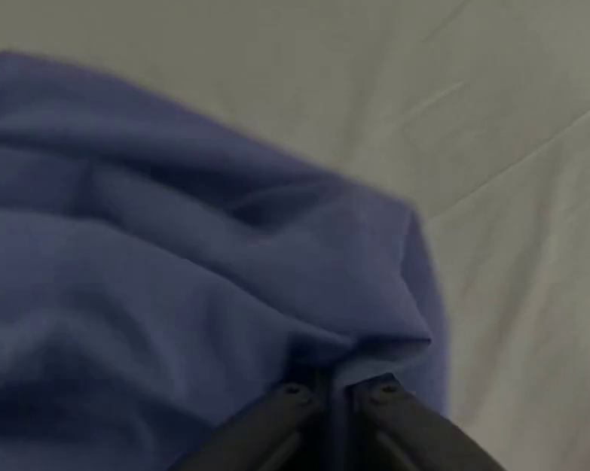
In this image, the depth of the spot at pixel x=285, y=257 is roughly 13.3 centimetres.
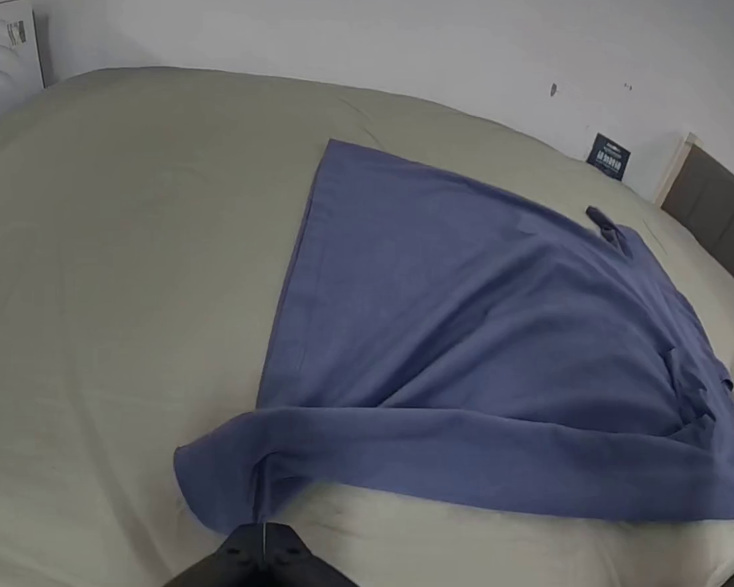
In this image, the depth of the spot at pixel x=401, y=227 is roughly 36.2 centimetres.
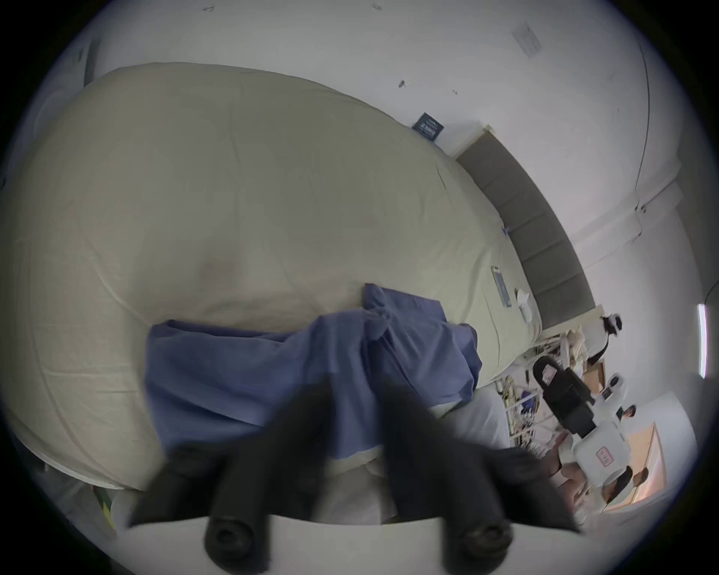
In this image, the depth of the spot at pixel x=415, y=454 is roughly 5.2 centimetres.
